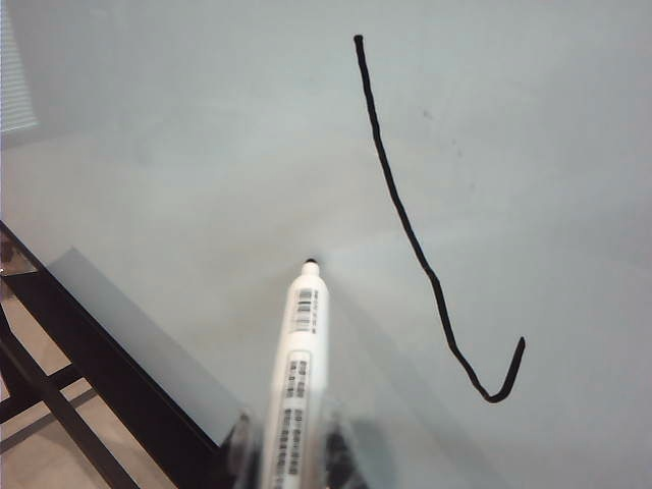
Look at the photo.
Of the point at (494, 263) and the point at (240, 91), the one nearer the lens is the point at (494, 263).
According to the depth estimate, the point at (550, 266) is 0.124 meters from the camera.
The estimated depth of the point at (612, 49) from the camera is 0.099 meters.
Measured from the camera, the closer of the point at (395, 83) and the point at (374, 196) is the point at (395, 83).
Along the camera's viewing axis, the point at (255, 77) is 0.174 meters out.
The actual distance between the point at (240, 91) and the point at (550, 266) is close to 0.129 meters.
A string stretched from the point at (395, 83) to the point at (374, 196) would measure 0.038 meters.
